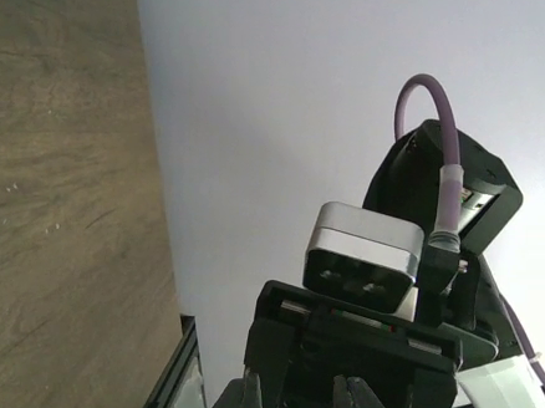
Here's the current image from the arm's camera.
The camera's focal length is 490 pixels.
The distance between the camera and the surface at (352, 290) comes out to 20.5cm.
The estimated depth of the surface at (164, 14) from the camera is 70.4cm.
In this image, the depth of the surface at (192, 44) is roughly 71.3cm.
Comparing the surface at (24, 0) and the surface at (273, 74), the more distant object is the surface at (273, 74).
The camera is separated from the surface at (132, 154) by 61.3cm.
The surface at (164, 14) and the surface at (132, 154) are 22.6cm apart.
